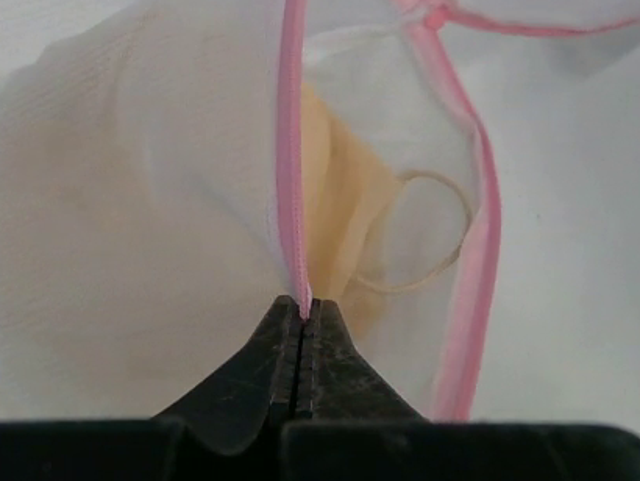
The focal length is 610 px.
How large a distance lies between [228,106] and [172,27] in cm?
5.2

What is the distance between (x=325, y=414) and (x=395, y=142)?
0.901ft

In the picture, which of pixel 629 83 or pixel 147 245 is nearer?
pixel 147 245

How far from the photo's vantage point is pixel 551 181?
428 mm

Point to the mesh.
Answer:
(348, 194)

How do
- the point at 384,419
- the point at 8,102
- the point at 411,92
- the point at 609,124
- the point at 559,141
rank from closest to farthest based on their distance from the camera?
1. the point at 384,419
2. the point at 8,102
3. the point at 411,92
4. the point at 559,141
5. the point at 609,124

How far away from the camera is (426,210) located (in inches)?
13.80

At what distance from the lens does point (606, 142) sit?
46.9 centimetres

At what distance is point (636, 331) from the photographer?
49.4 cm

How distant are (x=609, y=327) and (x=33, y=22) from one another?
438 mm

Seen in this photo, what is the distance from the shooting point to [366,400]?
0.272ft

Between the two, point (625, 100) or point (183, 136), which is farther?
point (625, 100)

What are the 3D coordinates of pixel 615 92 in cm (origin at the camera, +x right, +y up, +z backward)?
(23.4, 11.7, -47.6)

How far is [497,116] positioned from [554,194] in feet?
0.26

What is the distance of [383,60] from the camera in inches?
12.94

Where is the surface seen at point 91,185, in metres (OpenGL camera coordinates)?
(-0.090, 0.022, -0.241)

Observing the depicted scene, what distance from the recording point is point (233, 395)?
8.6cm

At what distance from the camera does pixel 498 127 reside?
39.6cm
